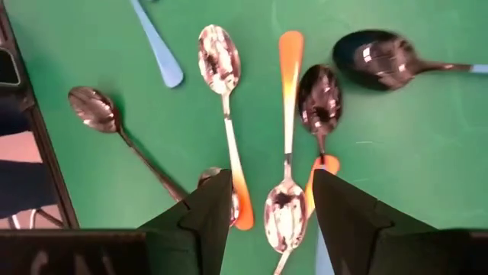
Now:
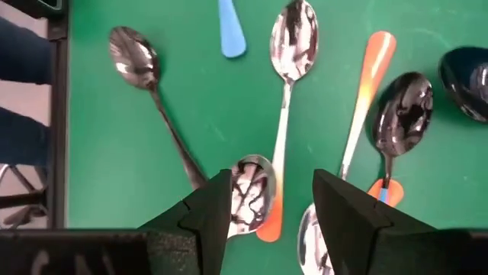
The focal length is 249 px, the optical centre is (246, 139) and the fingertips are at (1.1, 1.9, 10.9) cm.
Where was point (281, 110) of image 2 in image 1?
[225, 121]
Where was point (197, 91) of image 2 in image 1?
[156, 122]
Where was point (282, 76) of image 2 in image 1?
[217, 92]
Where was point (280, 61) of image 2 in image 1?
[212, 81]
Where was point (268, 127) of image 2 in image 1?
[218, 138]
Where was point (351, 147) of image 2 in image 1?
[289, 138]
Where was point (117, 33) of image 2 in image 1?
[74, 94]
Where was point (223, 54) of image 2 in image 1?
[167, 86]
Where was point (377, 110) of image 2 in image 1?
[298, 102]
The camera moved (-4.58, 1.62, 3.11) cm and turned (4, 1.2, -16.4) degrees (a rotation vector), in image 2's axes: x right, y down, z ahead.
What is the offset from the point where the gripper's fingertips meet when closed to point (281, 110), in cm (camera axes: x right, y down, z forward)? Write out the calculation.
In image 1: (225, 121)
Lens distortion: small
Without the rotation = (225, 121) rotated by (-4, -1.2, 16.4) degrees = (223, 132)
Disparity in x = 223 − 281 = -58 px
Pixels from centre = 223 − 246 = -23 px
Depth = (focal length × move right − pixels from centre × move ahead) / disparity = (249 × (-4.58) − (-23) × 3.11) / (-58) = (-1140.42 − (-71.53)) / (-58) = -1068.89 / (-58) = 18.4 cm
Right of the camera = (x − centre x) × depth / focal length = (281 − 246) × 18.4 / 249 = 2.6 cm
Down from the camera = (y − centre y) × depth / focal length = (110 − 139) × 18.4 / 249 = -2.1 cm
Offset = (right, down, depth) − fingertips = (2.6, -2.1, 18.4) − (1.1, 1.9, 10.9) = (1.5, -4.0, 7.5) cm
Between the fingers? no
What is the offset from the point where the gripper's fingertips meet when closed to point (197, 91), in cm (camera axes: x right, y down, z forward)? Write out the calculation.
In image 1: (156, 122)
Lens distortion: small
Without the rotation = (156, 122) rotated by (-4, -1.2, 16.4) degrees = (157, 114)
Disparity in x = 157 − 197 = -40 px
Pixels from centre = 157 − 246 = -89 px
Depth = (focal length × move right − pixels from centre × move ahead) / disparity = (249 × (-4.58) − (-89) × 3.11) / (-40) = (-1140.42 − (-276.79)) / (-40) = -863.63 / (-40) = 21.6 cm
Right of the camera = (x − centre x) × depth / focal length = (197 − 246) × 21.6 / 249 = -4.3 cm
Down from the camera = (y − centre y) × depth / focal length = (91 − 139) × 21.6 / 249 = -4.2 cm
Offset = (right, down, depth) − fingertips = (-4.3, -4.2, 21.6) − (1.1, 1.9, 10.9) = (-5.4, -6.1, 10.7) cm
Between the fingers? no
